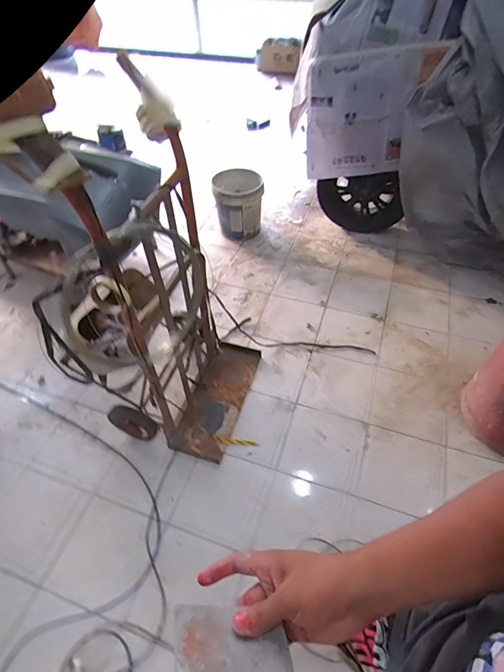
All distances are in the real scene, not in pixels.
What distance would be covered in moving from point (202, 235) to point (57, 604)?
7.221 ft

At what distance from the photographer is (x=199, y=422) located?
1623 millimetres

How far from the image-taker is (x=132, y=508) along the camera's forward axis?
1.39 metres

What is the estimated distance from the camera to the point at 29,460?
1.53m

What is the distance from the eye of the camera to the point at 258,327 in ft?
6.63

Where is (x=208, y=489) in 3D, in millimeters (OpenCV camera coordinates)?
(-165, 577, 1437)

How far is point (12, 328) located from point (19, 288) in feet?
1.27

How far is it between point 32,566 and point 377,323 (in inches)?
71.11

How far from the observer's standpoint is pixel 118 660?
3.687ft

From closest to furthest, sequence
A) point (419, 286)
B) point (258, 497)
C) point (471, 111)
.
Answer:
point (258, 497)
point (471, 111)
point (419, 286)

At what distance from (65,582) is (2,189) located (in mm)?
1569

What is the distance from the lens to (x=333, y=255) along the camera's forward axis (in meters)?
2.34

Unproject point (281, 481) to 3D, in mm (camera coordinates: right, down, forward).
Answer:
(115, 560, 1474)

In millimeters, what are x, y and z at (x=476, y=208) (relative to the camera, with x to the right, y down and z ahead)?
(1181, -674, 2014)

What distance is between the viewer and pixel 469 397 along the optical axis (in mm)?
1627

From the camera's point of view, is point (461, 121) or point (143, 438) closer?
point (143, 438)

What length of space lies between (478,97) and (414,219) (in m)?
0.82

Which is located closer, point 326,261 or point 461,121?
point 461,121

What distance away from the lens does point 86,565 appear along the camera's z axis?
4.214 feet

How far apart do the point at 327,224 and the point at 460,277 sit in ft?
2.89

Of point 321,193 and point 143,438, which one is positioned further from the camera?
point 321,193

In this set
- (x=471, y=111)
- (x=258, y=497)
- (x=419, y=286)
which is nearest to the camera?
(x=258, y=497)

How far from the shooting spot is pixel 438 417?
1.65m
